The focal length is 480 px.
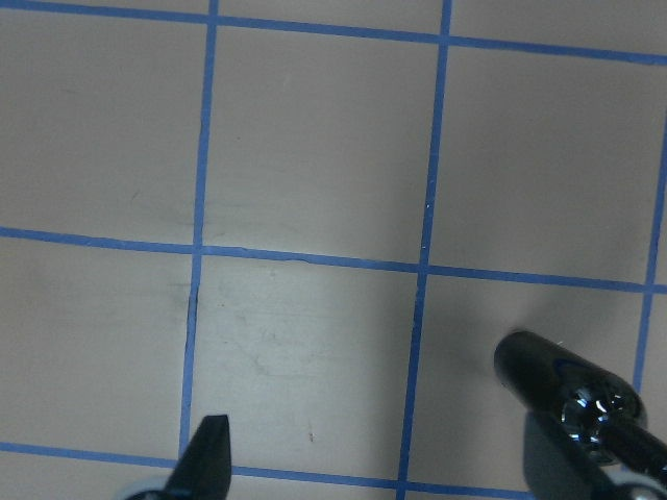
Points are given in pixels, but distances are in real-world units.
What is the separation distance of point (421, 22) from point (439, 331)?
1.061 ft

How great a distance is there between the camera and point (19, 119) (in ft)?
1.652

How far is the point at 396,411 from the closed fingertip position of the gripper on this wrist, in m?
0.382

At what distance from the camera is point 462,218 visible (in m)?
0.508

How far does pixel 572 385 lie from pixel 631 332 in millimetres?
203

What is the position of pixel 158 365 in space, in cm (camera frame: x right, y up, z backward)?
(-19.3, -12.5, -51.8)

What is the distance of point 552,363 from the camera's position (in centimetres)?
40.8

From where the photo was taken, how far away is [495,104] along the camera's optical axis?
500 millimetres

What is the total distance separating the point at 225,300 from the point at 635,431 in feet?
1.245

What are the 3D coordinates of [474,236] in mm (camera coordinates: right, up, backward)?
(144, 13, -509)

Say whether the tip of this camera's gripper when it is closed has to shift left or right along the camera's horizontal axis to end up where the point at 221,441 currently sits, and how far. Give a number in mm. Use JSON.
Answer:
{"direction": "left", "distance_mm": 44}

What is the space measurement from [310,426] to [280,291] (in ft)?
0.495

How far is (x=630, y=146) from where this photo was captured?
50.2 cm

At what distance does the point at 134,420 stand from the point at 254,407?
13.1 centimetres

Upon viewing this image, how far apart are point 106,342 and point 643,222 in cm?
58.5

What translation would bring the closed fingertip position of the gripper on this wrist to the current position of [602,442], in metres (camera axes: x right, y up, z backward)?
(0.177, -0.080, -0.182)

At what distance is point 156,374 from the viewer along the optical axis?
20.43 inches

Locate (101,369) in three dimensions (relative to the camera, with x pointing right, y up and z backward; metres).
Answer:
(-0.255, -0.130, -0.519)

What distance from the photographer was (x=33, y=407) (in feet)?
1.712

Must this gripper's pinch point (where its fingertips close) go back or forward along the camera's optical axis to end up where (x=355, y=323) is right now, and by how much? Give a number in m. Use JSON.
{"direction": "forward", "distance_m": 0.354}

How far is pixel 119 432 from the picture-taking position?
523mm

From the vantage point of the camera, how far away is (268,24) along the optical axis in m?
0.497
